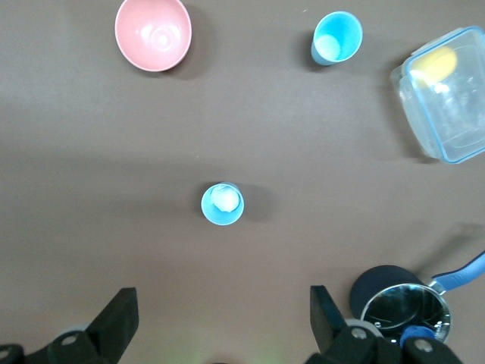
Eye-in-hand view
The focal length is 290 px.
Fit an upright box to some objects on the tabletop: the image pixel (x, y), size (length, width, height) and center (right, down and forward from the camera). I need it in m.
blue plastic cup: [338, 36], [0.089, 0.077, 0.052], [0.165, -0.248, 0.522] m
blue plastic cup: [223, 203], [0.079, 0.079, 0.041], [-0.039, 0.043, 0.594] m

